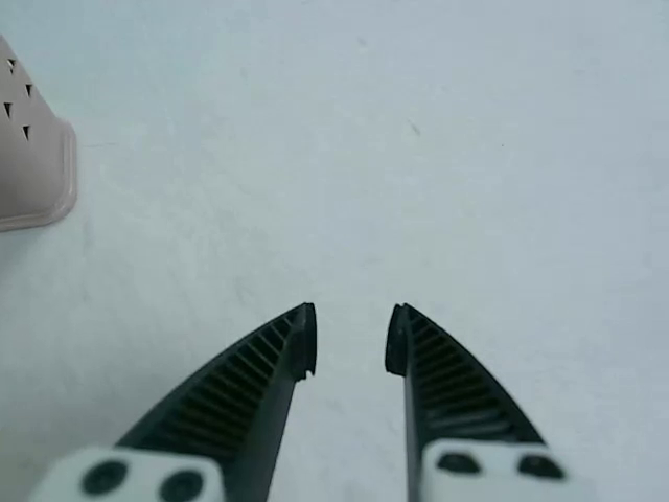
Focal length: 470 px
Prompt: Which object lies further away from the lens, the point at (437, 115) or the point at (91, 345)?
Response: the point at (437, 115)

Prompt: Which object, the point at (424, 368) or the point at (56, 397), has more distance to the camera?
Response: the point at (56, 397)

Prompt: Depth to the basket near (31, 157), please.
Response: about 0.225 m

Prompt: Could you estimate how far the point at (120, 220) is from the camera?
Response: about 0.258 m

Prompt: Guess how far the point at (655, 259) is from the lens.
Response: about 0.262 m

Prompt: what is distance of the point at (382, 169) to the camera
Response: about 0.279 m

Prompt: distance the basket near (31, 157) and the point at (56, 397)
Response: about 0.113 m

